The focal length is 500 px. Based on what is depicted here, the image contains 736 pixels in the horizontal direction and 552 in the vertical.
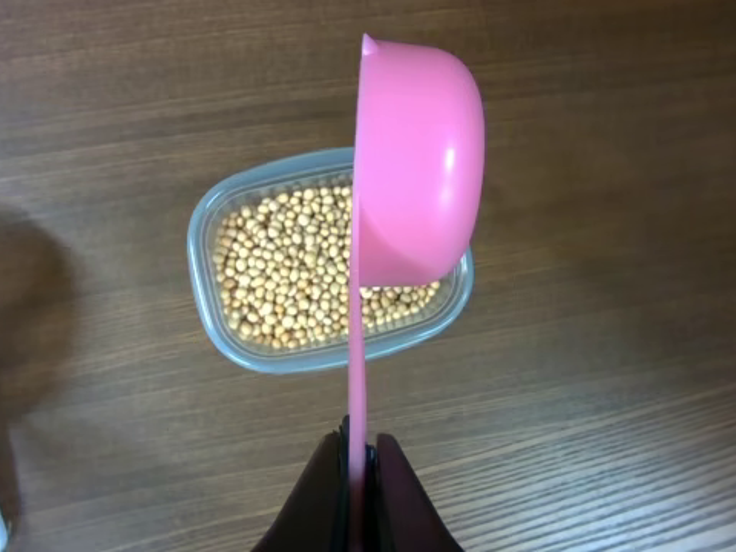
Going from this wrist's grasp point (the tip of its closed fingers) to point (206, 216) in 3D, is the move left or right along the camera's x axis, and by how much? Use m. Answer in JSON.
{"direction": "left", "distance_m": 0.089}

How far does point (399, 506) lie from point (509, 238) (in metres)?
0.337

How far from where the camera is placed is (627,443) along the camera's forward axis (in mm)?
389

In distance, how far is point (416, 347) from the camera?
1.199 feet

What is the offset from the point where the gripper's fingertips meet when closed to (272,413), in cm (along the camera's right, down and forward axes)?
(-6.5, 6.2, 25.3)

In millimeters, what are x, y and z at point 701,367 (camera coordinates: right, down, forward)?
(268, 73, 401)

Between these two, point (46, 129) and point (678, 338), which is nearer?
point (46, 129)

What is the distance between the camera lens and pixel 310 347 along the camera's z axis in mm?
298

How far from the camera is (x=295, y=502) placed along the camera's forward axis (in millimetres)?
66

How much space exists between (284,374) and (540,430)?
19.7 centimetres

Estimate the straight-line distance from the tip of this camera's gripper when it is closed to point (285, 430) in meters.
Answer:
0.270

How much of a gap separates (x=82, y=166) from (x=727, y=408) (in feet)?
1.719

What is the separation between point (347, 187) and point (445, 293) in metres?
0.092

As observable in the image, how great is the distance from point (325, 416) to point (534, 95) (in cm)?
29.1

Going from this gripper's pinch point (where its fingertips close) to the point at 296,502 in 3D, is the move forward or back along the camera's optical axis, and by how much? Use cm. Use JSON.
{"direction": "back", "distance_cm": 2.9}

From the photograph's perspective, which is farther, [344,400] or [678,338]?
[678,338]

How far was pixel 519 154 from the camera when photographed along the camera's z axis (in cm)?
38.4

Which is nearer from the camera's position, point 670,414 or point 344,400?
point 344,400

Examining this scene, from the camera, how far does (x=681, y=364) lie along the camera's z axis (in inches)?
15.69

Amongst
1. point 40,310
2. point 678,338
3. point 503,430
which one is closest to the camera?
point 40,310

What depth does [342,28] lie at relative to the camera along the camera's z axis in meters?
0.367

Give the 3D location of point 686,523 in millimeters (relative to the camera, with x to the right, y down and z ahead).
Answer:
(252, 196, 394)

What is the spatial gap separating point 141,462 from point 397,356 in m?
0.190

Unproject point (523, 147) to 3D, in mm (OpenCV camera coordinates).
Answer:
(120, -99, 385)

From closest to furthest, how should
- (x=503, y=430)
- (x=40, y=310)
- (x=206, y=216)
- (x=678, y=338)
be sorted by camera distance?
(x=206, y=216) < (x=40, y=310) < (x=503, y=430) < (x=678, y=338)

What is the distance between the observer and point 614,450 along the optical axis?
38.7 cm

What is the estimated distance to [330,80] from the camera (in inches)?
14.30
